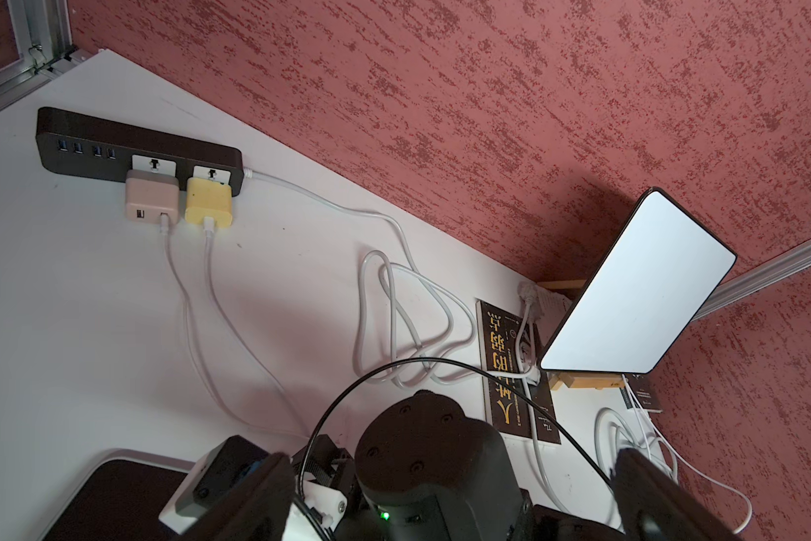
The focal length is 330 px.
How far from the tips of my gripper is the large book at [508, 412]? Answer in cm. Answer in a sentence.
The separation between the fingertips and the large book at [508, 412] measures 43.2 cm.
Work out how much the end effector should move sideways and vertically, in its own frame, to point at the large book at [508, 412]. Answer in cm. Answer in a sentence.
The in-plane displacement from the gripper axis to the large book at [508, 412] amounts to 8.2 cm right and 30.4 cm down.
